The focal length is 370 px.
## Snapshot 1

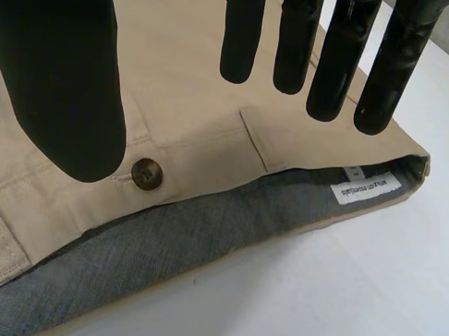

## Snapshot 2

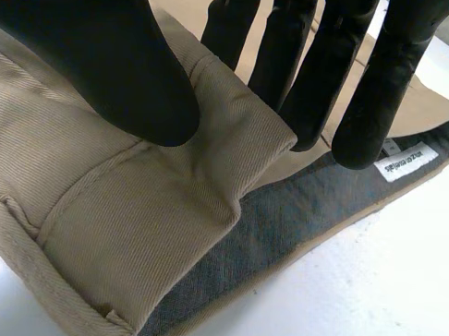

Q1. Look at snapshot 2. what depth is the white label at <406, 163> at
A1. The camera is 9.5 inches from the white label at <406, 163>.

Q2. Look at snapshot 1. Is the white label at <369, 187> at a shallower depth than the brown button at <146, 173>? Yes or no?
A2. no

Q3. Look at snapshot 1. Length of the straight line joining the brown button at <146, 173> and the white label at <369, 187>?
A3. The distance is about 6.8 inches.

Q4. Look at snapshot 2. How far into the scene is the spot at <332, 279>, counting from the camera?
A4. I'd estimate 6.4 inches.

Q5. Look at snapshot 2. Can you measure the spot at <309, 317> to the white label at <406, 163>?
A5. I get 5.8 inches.

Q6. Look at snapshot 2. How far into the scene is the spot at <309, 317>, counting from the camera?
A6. Close to 5.8 inches.

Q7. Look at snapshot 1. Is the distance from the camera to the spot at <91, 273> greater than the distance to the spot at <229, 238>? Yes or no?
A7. no

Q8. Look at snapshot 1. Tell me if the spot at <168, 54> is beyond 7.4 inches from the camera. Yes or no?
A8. yes

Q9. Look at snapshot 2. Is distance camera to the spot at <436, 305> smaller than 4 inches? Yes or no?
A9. no

